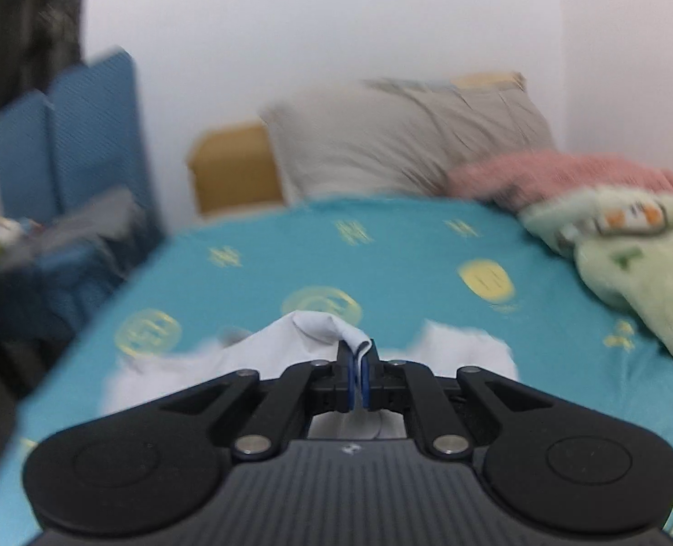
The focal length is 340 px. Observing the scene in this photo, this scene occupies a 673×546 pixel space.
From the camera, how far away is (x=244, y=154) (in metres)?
0.730

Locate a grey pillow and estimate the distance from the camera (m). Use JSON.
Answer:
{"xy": [406, 134], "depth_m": 0.638}

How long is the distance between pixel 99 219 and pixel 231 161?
0.379 metres

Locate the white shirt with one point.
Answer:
[320,334]

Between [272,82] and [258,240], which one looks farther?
[272,82]

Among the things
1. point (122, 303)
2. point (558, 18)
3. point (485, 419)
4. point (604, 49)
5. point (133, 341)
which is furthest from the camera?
point (558, 18)

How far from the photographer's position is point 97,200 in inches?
32.59

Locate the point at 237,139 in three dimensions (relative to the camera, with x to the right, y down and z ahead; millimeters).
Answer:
(-244, -323, 752)

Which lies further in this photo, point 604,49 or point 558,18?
point 558,18

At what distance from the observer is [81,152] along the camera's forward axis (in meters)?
0.793

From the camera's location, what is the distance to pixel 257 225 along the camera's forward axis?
58.7 cm

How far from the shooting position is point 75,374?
28.1 cm

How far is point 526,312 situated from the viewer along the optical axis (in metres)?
0.324

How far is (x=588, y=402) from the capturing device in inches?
8.26

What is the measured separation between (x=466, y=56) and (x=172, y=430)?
39.10 inches

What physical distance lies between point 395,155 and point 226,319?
1.519 ft

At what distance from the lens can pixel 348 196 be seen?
1.985ft

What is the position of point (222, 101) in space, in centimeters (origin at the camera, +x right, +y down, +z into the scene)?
(-31.5, -46.3, 79.9)

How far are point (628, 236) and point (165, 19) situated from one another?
3.801 ft
